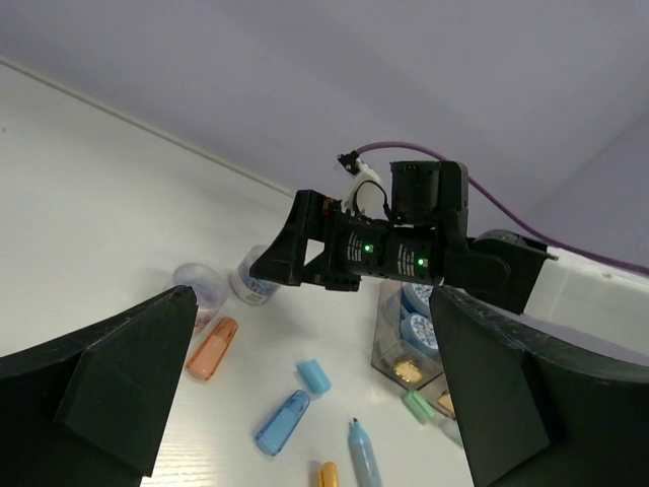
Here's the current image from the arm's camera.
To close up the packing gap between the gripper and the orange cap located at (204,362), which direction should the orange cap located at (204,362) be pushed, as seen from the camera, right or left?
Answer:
right
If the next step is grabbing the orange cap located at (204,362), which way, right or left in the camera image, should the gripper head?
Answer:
left
